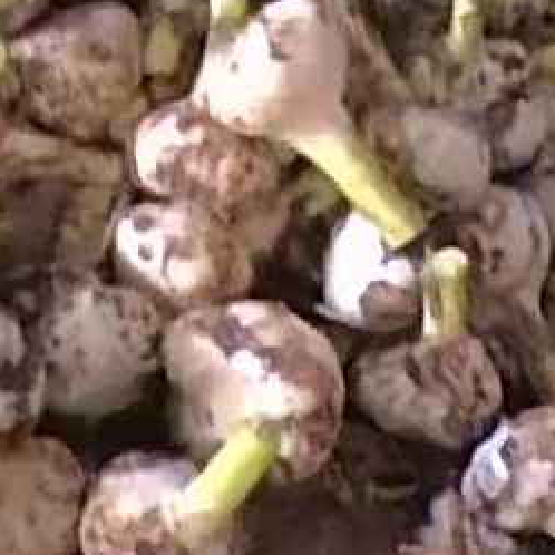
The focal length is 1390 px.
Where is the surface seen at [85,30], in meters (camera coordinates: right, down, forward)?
(-0.067, -0.086, 0.484)

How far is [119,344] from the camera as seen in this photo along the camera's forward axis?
1.539ft

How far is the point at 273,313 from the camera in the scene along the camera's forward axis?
1.507 ft

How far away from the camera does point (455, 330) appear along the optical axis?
482mm

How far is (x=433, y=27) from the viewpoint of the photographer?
0.567 metres

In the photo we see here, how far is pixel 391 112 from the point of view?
19.57 inches

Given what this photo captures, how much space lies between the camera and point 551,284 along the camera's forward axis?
0.559m

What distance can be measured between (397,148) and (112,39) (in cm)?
10.6

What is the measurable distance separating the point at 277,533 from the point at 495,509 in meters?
0.074

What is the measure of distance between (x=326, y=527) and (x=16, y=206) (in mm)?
160

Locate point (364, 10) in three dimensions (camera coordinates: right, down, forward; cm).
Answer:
(3.4, -10.6, 55.2)

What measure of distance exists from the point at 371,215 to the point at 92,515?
137mm

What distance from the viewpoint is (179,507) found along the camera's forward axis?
1.403 feet

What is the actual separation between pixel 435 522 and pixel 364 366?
6.3 centimetres

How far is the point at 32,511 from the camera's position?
0.441 meters

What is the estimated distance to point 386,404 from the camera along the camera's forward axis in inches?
19.56

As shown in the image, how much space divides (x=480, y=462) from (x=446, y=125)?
4.64 inches

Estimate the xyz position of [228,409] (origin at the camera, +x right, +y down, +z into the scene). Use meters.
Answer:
(-0.016, 0.043, 0.459)
